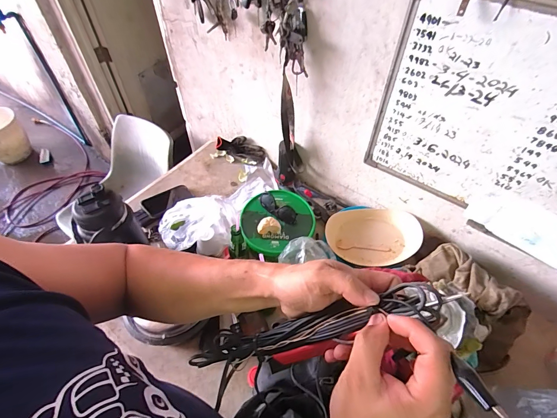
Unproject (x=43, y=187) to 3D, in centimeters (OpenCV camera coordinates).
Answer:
(-162.2, -14.7, 217.1)

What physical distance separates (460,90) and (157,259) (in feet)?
2.17

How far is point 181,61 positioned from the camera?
1164 mm

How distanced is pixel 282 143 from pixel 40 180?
207.8 centimetres

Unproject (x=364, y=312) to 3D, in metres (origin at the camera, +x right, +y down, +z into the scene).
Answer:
(0.081, 0.098, 0.297)

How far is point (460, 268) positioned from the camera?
2.635ft

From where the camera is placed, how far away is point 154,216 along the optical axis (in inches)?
40.19

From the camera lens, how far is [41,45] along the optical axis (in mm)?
1746

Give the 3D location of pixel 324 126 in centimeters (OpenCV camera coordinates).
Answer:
(14.3, -25.3, 96.7)

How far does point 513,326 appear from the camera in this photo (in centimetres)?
75.5

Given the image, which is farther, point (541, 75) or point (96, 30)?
point (96, 30)

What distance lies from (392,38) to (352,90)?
0.546 feet

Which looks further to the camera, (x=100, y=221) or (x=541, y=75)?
(x=100, y=221)

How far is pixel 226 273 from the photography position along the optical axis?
0.38 m

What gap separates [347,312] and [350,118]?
2.293 feet

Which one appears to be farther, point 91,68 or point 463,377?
point 91,68

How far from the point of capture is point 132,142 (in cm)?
147.9

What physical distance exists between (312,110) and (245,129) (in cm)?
33.6

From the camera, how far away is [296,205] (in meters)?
0.98

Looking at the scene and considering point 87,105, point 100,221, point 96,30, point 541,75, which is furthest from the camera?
point 87,105

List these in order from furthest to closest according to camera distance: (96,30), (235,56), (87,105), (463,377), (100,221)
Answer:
(87,105) > (96,30) > (235,56) > (100,221) > (463,377)

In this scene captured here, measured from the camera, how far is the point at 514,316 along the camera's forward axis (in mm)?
749

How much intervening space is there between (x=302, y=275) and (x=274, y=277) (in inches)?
1.64
